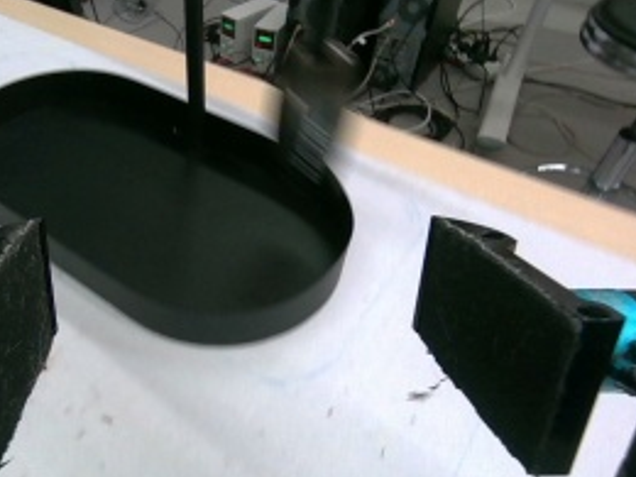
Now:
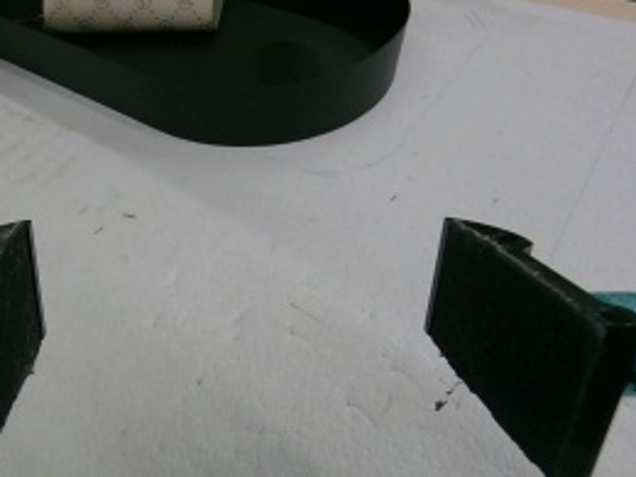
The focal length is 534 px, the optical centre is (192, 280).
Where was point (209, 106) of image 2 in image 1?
[179, 318]
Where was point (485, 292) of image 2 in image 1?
on the gripper
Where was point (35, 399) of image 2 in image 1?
out of view
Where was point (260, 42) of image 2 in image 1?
[228, 225]
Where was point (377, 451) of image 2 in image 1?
out of view
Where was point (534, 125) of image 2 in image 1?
hidden
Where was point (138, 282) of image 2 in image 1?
out of view
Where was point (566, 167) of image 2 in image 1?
hidden
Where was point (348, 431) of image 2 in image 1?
out of view
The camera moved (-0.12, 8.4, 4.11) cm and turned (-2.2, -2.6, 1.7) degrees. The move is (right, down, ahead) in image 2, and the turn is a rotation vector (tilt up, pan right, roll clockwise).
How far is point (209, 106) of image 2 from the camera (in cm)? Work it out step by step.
Match in image 1: (179, 318)
Lens distortion: small
Corrected for the turn = (179, 318) rotated by (2.2, 2.6, -1.7) degrees = (204, 297)
Disparity in y = 297 − 106 = 191 px
Pixels from centre = 297 − 280 = 17 px
Depth = (focal length × move down − pixels from centre × move ahead) / disparity = (534 × 8.4 − 17 × 4.11) / 191 = (4485.6 − 69.87) / 191 = 4415.73 / 191 = 23.1 cm
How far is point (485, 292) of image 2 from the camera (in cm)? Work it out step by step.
Match in image 1: it moves with the camera, so can't triangulate
Depth ≈ 9.1 cm
